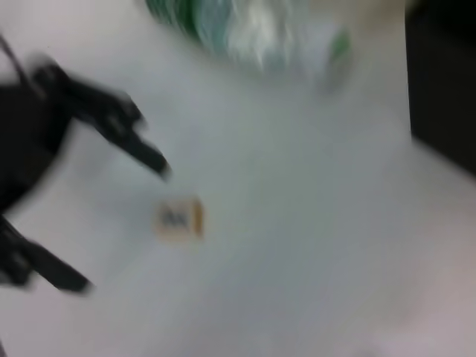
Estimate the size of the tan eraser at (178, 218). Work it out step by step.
Real span ≈ 3.0 cm
Endpoints: (176, 198), (181, 239)
Span in the image = √((181 − 176)² + (239 − 198)²) = 41 px
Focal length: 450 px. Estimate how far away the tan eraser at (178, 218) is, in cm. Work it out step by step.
Distance = focal length × real span ÷ span in the image = 450 × 3.0 ÷ 41 = 32.9 cm
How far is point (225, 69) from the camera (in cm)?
34.0
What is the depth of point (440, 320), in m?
0.240
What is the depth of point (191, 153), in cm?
32.9
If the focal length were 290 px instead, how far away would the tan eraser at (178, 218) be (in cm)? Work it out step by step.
Distance = focal length × real span ÷ span in the image = 290 × 3.0 ÷ 41 = 21.2 cm
